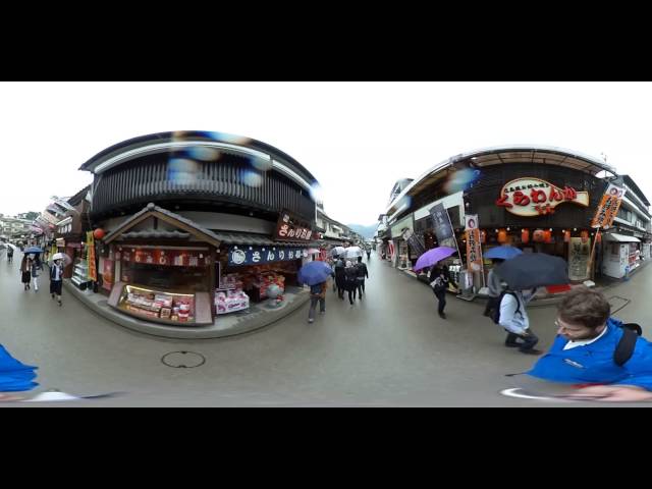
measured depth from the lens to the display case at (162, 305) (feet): 16.4
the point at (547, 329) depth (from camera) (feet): 17.6
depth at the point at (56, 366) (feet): 14.7
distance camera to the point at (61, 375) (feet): 14.4
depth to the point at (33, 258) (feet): 20.5
